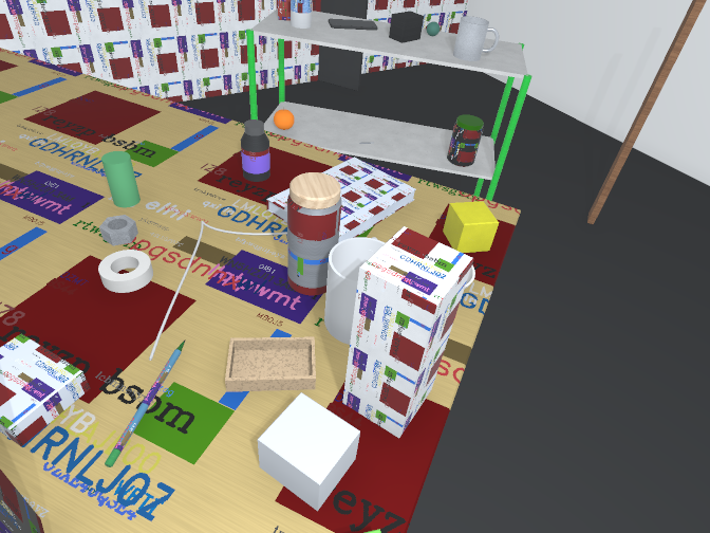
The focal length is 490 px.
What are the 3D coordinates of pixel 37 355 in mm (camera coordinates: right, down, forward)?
(-311, 87, 488)

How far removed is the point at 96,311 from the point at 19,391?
0.134m

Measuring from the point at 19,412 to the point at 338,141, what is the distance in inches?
50.77

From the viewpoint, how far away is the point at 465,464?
1472mm

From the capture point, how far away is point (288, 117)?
1.574 m

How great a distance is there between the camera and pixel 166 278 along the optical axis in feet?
2.051

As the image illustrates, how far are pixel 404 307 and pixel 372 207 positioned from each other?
1.264 feet

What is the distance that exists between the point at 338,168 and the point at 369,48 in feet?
2.225

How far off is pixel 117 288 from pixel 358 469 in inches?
14.08

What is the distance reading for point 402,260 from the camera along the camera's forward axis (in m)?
0.396

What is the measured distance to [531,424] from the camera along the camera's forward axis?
1.595 metres

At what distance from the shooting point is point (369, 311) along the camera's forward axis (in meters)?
0.408

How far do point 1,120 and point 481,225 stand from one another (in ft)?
2.802

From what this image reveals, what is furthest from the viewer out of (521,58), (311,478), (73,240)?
(521,58)

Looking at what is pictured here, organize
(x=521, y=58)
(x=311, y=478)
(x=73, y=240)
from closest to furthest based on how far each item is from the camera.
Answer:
(x=311, y=478) → (x=73, y=240) → (x=521, y=58)

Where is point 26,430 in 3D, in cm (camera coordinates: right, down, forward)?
(-29.4, 14.7, 44.7)

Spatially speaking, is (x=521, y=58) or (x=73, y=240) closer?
(x=73, y=240)

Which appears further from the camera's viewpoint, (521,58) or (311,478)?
(521,58)

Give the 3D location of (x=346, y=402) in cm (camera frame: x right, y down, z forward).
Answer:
(-0.9, 14.0, 50.6)

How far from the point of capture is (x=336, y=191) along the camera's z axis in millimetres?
539

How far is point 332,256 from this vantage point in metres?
0.543

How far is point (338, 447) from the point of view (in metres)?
0.419
